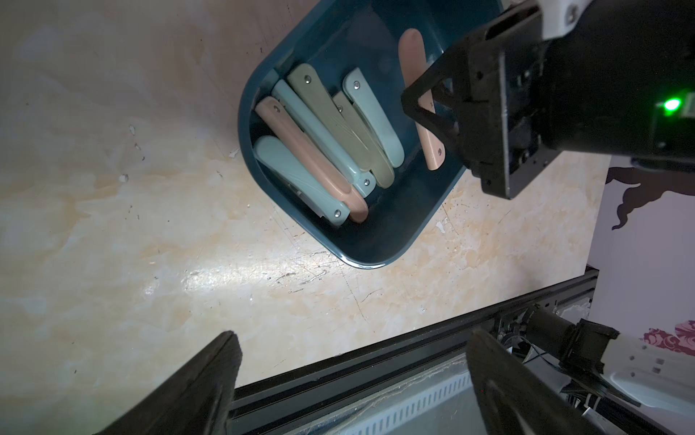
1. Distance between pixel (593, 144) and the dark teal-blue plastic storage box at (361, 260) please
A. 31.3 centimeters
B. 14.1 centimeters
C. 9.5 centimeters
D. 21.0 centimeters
B
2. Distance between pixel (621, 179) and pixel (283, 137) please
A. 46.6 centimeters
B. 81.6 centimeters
B
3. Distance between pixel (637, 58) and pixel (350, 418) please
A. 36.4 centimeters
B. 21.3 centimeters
A
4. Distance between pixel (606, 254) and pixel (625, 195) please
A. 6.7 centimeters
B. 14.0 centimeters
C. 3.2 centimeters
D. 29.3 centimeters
B
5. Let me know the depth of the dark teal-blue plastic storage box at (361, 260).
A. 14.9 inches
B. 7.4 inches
B
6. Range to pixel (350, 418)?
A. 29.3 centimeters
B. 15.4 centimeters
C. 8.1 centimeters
A
